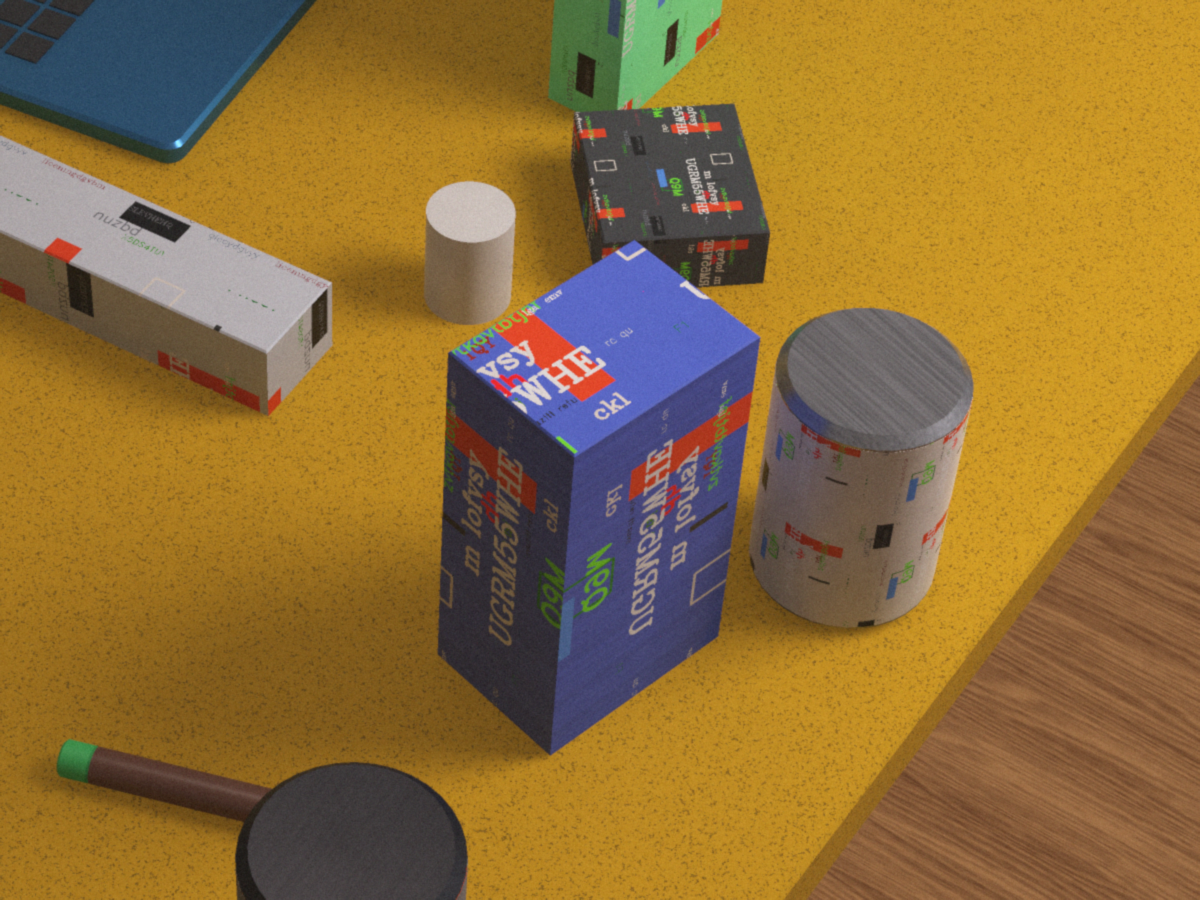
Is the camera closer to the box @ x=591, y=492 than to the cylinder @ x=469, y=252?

Yes.

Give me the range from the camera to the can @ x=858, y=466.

110.7 cm.

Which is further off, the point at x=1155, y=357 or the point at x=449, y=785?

The point at x=1155, y=357.

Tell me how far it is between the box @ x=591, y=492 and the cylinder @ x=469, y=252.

24.5 cm.

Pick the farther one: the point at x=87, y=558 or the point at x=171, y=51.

The point at x=171, y=51.

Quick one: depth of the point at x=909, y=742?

115.7 cm.

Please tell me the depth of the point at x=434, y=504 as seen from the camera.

121.1 cm.

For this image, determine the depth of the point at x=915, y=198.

135.2 cm.

